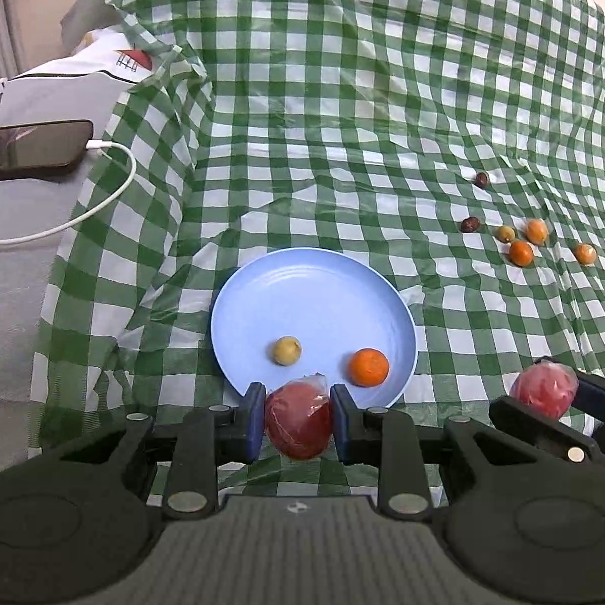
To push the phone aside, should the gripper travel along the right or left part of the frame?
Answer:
Left.
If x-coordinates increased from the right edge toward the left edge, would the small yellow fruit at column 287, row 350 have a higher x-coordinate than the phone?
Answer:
No.
